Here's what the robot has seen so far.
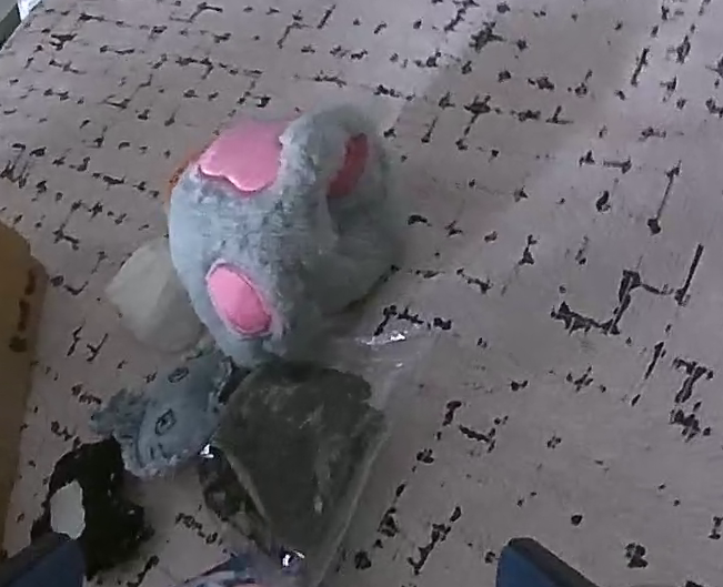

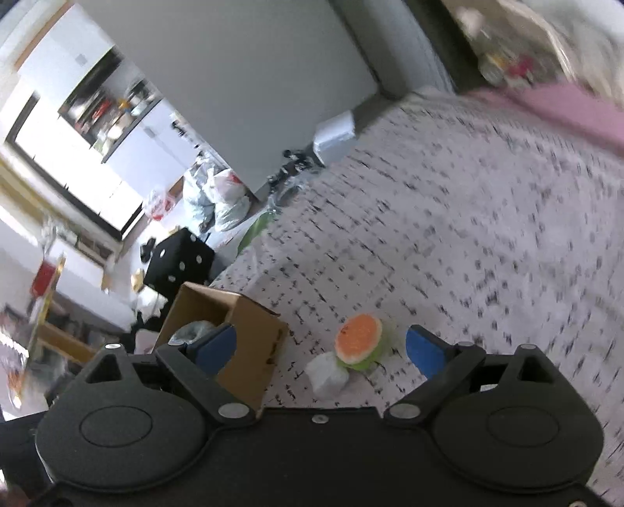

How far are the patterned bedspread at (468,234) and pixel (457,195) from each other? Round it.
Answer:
6 cm
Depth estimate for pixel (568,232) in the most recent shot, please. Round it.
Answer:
23 cm
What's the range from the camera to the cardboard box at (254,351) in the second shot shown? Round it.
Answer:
32 cm
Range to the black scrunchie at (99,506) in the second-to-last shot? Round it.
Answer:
30 cm
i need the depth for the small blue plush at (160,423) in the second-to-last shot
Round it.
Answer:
30 cm
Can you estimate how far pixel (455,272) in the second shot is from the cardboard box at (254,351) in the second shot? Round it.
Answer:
24 cm
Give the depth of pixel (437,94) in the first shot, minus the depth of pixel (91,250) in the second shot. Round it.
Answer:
-195 cm
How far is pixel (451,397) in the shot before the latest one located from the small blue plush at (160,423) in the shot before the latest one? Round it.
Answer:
11 cm
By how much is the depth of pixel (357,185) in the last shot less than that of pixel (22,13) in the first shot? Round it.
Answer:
84 cm
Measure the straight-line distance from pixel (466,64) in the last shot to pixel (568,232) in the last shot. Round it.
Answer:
45 cm
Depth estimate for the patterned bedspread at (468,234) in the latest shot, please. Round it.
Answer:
30 cm
